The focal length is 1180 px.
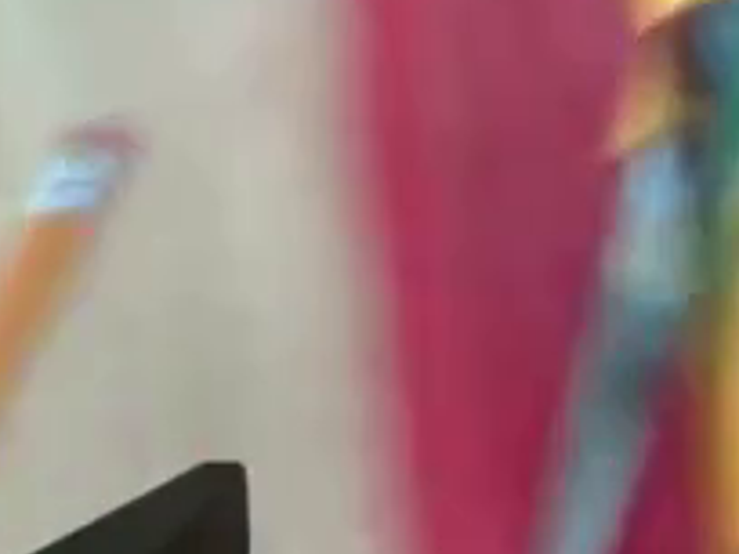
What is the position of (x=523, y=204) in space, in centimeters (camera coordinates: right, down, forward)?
(3.0, -1.4, 22.3)

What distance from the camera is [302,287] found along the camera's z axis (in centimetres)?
23.3

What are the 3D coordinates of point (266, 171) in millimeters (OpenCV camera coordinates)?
(-19, -20, 235)

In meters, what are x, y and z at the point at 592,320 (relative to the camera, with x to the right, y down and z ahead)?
(0.043, 0.008, 0.220)

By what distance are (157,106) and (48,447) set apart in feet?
0.232

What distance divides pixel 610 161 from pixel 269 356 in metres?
0.076

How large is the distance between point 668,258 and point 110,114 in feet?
0.371

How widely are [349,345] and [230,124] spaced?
49 mm

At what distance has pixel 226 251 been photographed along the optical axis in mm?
236

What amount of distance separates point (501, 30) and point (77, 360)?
10.5cm

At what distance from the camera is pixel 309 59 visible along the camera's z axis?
234 mm

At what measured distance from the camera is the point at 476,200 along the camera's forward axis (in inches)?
8.84

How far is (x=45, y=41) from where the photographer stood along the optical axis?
244 mm

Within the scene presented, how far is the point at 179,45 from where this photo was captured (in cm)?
23.9

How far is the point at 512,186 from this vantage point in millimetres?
223

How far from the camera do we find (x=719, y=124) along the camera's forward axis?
0.193m

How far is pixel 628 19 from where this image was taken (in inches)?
8.67

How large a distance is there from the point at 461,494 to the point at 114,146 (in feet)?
0.317
